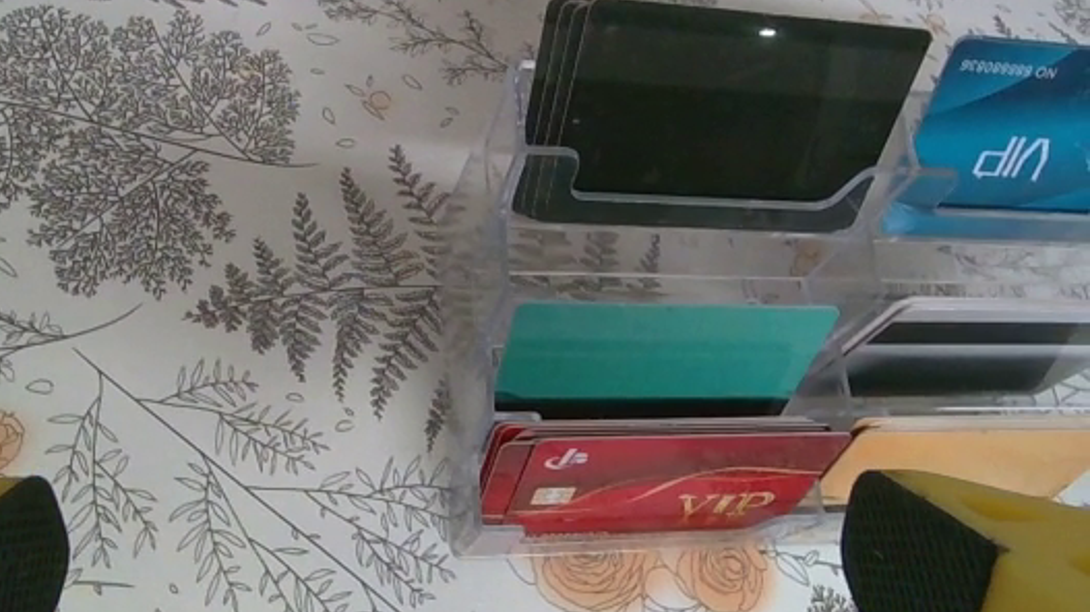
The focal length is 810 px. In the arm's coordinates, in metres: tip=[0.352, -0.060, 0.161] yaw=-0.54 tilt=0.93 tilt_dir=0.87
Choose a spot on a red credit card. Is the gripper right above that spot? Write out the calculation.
Red credit card: at (623, 484)
Where the gripper would land: (343, 575)
Error right in the image ~ 0.069 m
Error up in the image ~ 0.021 m
Image right, in the arm's axes = (cos(yaw), sin(yaw)) = (cos(-0.54), sin(-0.54)) = (0.858, -0.514)
Image up, in the arm's axes = (-sin(yaw), cos(yaw)) = (0.514, 0.858)
Move = error right * image right + error up * image up = 0.069 * (0.858, -0.514) + 0.021 * (0.514, 0.858) = (0.070, -0.017) m
Goal = tip + move = (0.352, -0.060) + (0.070, -0.017) = (0.422, -0.077) m
Distance to move = sqrt(0.070**2 + (-0.017)**2) = 0.072 m
Lined up (within 0.02 m)? 0.072 >= 0.02, so no
